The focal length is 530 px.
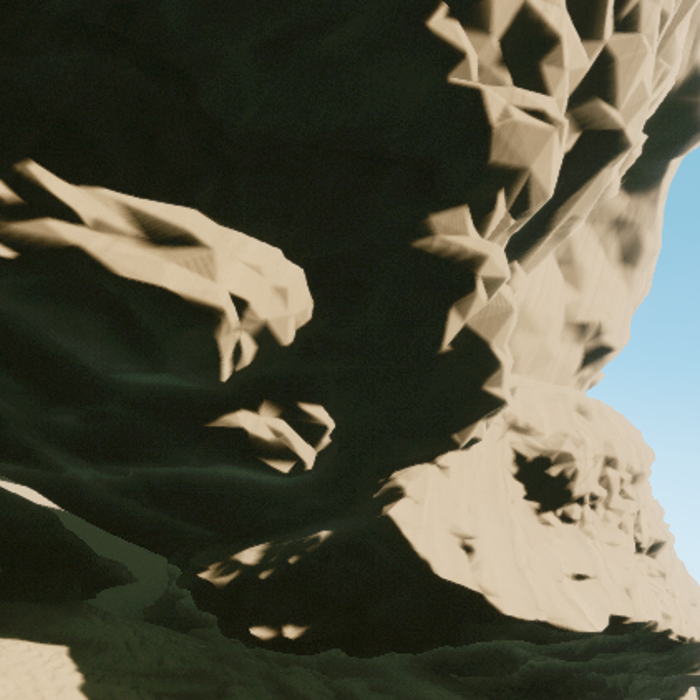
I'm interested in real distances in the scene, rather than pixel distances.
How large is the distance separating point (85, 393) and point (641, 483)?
63.5 ft

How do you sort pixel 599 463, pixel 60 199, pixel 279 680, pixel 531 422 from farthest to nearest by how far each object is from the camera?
pixel 531 422, pixel 599 463, pixel 279 680, pixel 60 199

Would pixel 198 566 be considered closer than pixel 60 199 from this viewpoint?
No

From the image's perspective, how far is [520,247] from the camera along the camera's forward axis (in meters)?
19.7

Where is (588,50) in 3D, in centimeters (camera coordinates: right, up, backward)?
(701, 864, -1568)

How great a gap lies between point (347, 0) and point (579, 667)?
26.8 metres

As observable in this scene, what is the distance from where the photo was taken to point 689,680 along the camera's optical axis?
1117 inches

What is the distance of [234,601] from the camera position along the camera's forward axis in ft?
46.7

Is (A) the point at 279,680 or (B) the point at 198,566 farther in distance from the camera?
(A) the point at 279,680

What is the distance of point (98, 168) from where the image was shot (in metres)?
12.8

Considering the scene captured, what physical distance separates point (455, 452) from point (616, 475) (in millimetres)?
6833

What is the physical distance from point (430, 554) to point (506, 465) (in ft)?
23.4

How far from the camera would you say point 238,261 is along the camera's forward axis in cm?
1147

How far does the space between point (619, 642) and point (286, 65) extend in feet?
72.1

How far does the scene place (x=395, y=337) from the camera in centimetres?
1543

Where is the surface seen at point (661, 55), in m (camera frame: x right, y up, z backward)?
(12.12, 11.32, -20.52)

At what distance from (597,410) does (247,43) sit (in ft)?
60.6

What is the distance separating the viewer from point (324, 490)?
58.9ft

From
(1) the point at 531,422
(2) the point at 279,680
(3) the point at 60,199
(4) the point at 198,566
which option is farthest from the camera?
(1) the point at 531,422

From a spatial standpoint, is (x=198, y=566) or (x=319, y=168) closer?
(x=319, y=168)

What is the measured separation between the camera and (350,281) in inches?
575

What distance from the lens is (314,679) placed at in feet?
54.7

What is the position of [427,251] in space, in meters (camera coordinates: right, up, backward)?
(2.17, 2.62, -14.61)
